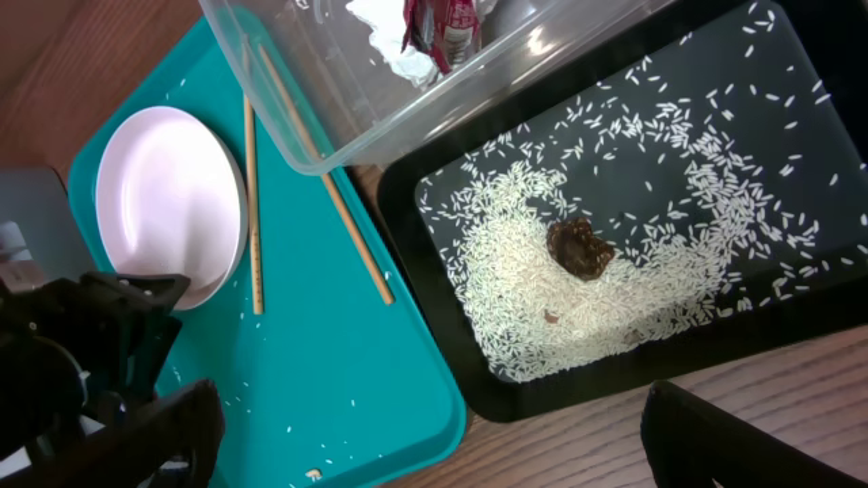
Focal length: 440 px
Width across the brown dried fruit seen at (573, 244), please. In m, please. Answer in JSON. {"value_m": 0.028}
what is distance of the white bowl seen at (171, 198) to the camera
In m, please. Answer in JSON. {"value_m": 0.418}
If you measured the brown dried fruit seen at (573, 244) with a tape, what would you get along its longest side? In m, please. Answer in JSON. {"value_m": 0.044}
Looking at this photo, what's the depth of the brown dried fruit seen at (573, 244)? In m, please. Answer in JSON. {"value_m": 0.290}
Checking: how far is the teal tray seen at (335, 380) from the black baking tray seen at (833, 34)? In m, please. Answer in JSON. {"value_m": 0.397}
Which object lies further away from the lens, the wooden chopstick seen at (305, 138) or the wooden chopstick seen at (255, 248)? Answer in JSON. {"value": "wooden chopstick seen at (255, 248)"}
